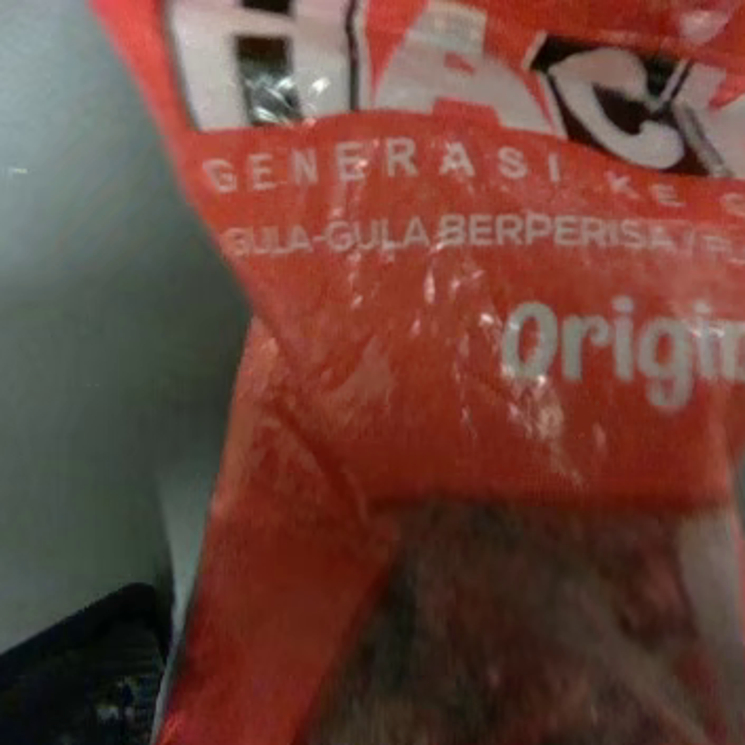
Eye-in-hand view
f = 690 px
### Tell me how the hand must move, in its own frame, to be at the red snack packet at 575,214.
1.6 cm to the right; 5.1 cm up; 2.3 cm forward

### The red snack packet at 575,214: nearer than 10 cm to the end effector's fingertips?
yes

